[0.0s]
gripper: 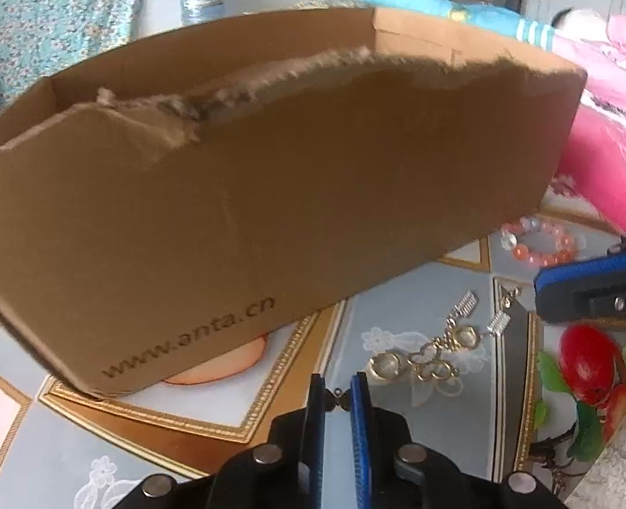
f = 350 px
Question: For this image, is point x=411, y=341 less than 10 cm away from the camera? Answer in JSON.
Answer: {"result": false}

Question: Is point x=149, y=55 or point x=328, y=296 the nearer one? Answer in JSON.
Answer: {"result": "point x=328, y=296"}

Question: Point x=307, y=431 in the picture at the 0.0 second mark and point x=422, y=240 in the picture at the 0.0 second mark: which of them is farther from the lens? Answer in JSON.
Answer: {"result": "point x=422, y=240 in the picture at the 0.0 second mark"}

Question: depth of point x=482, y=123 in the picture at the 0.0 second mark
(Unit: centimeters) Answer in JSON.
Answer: {"result_cm": 13.2}

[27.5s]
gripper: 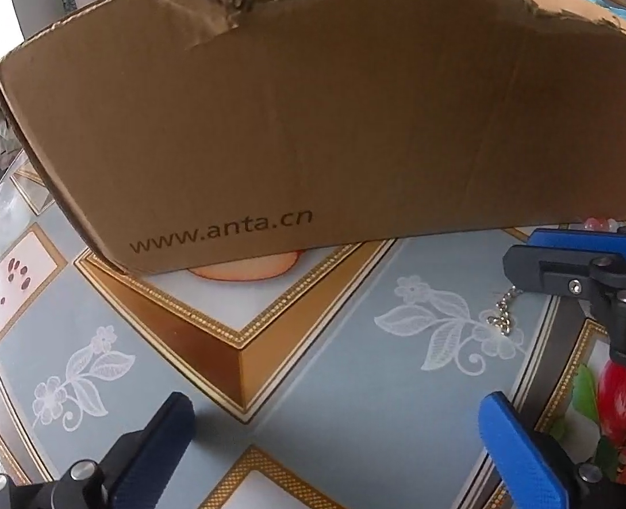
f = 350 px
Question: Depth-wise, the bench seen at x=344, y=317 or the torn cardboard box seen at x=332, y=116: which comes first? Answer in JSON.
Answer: {"result": "torn cardboard box"}

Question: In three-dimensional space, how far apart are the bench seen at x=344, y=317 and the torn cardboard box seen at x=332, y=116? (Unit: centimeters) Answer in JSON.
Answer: {"result_cm": 7.4}

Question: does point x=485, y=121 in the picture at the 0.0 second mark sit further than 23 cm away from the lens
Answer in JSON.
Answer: {"result": false}

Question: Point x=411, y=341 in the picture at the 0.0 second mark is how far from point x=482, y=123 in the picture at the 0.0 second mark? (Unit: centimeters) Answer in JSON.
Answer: {"result_cm": 10.3}

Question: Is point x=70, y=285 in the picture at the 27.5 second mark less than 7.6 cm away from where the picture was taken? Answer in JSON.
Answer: {"result": false}

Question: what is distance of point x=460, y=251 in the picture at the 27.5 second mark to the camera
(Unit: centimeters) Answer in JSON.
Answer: {"result_cm": 15.1}

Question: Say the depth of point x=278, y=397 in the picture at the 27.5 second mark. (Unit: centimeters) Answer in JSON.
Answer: {"result_cm": 11.6}

